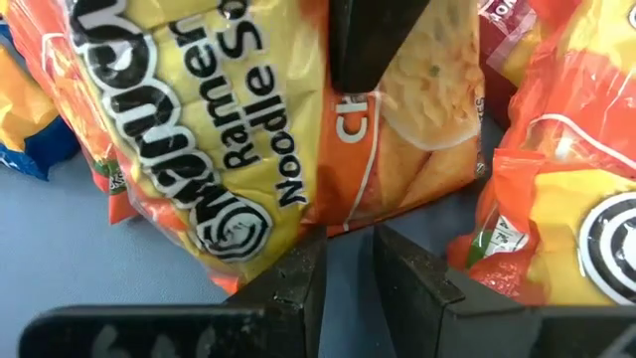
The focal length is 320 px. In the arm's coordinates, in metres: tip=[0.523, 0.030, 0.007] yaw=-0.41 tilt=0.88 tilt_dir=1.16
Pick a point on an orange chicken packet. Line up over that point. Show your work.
Orange chicken packet: pixel (297, 118)
Spot straight below the gripper: (350, 238)
Gap right in the picture ~ -0.015 m
Gap up in the picture ~ 0.013 m
Picture right, in the arm's axes = (cos(yaw), sin(yaw)) = (cos(-0.41), sin(-0.41)) = (0.917, -0.399)
Picture up, in the arm's axes = (-sin(yaw), cos(yaw)) = (0.399, 0.917)
Move = gap right * picture right + gap up * picture up = -0.015 * (0.917, -0.399) + 0.013 * (0.399, 0.917) = (-0.009, 0.018) m
Target = tip + move = (0.523, 0.030) + (-0.009, 0.018) = (0.514, 0.048) m
Length of the move = sqrt((-0.009)**2 + 0.018**2) = 0.02012 m
Lined up already (within 0.02 m)? 0.02012 >= 0.02, so no
